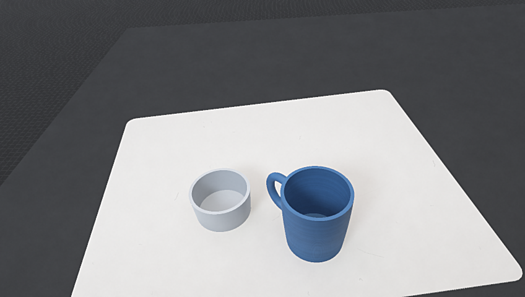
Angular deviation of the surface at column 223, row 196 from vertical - 90°
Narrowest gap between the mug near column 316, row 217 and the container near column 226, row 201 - 20 millimeters
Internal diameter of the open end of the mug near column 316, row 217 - 65 millimeters
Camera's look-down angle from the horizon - 41°
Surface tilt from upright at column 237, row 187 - 4°
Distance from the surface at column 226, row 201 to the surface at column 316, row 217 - 115 millimeters
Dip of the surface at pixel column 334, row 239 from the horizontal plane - 87°
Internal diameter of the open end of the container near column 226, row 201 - 66 millimeters
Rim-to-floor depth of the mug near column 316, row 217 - 71 millimeters
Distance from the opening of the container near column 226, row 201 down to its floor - 34 millimeters
